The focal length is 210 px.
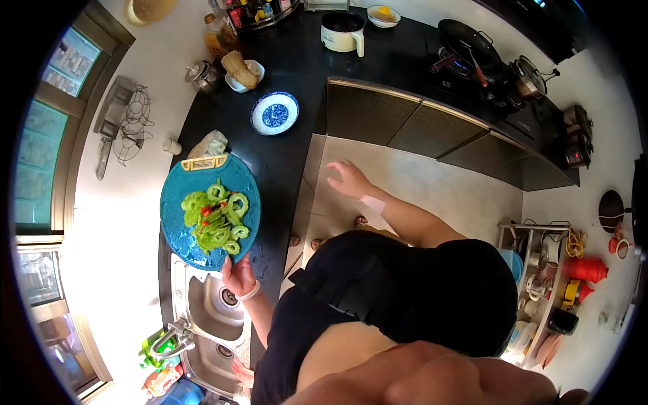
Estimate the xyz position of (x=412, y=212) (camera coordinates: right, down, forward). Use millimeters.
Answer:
(174, 13, 419)

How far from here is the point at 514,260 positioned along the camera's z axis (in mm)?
1002

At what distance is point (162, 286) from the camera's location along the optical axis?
2.009 feet

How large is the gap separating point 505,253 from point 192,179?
5.991 ft

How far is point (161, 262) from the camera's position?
625 mm

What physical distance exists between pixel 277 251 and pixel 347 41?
2.626ft

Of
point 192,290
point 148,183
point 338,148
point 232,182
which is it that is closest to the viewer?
point 232,182

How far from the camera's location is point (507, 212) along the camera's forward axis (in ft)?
4.199

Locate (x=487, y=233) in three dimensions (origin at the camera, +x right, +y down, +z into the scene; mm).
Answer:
(1208, 217, 1262)

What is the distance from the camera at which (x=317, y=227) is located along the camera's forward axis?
1.318 meters

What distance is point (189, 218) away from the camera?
384 mm

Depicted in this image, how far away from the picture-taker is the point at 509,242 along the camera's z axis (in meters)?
1.174

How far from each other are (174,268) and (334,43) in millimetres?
1079

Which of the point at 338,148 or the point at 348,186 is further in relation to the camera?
the point at 338,148

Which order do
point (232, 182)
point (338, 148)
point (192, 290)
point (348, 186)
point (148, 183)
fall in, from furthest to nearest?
point (338, 148)
point (192, 290)
point (148, 183)
point (348, 186)
point (232, 182)

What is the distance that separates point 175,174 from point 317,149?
3.378ft

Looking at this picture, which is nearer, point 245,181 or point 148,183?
point 245,181

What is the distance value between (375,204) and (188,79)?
845mm

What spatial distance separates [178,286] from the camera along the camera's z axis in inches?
24.45

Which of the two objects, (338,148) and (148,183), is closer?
(148,183)

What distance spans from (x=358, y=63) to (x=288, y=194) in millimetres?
596

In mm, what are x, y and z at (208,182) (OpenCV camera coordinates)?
(-285, -55, 418)

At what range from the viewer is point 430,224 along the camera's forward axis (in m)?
0.392
